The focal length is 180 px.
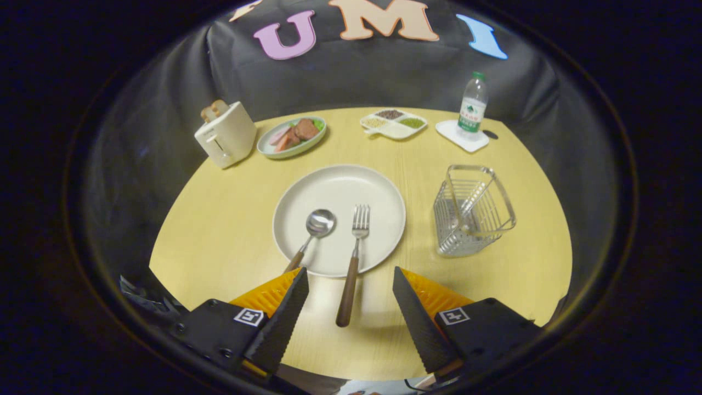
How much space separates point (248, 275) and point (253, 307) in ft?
0.688

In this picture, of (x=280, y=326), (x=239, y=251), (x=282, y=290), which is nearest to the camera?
(x=280, y=326)

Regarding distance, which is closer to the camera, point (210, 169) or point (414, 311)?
point (414, 311)

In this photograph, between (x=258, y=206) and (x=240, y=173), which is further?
(x=240, y=173)

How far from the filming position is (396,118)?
472 millimetres

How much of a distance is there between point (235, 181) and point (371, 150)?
36.2cm

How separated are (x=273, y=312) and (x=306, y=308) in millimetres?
159

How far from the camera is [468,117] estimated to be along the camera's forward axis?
0.335 metres

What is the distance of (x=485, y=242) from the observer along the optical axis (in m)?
0.175

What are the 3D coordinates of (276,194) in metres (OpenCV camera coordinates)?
(-0.161, -0.025, 0.344)

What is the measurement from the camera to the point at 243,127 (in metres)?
0.428

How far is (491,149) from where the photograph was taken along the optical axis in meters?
0.366

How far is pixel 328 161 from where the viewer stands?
391 mm

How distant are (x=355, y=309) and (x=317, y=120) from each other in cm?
55.2

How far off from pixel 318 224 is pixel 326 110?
580 mm

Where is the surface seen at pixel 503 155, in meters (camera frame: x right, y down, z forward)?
(0.410, -0.156, 0.348)

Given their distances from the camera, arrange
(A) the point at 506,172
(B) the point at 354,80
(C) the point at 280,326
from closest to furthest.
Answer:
1. (C) the point at 280,326
2. (A) the point at 506,172
3. (B) the point at 354,80

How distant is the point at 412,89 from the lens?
0.541 m

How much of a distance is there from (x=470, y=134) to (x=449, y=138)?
0.066 m

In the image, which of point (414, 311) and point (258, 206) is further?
point (258, 206)

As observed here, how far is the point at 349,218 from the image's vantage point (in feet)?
0.932

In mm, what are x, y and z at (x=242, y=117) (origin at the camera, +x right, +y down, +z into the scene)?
(-362, -324, 427)

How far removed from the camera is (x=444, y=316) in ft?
0.207
